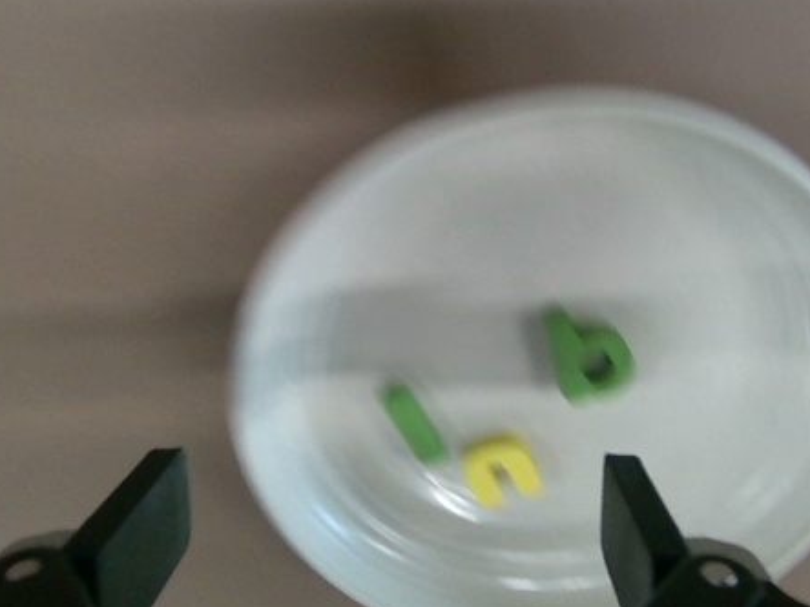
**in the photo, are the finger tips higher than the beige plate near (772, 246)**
nope

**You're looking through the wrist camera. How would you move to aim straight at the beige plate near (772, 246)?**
right: 10.9 cm / up: 4.3 cm

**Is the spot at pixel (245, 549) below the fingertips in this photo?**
yep

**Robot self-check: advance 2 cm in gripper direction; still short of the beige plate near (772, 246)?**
yep

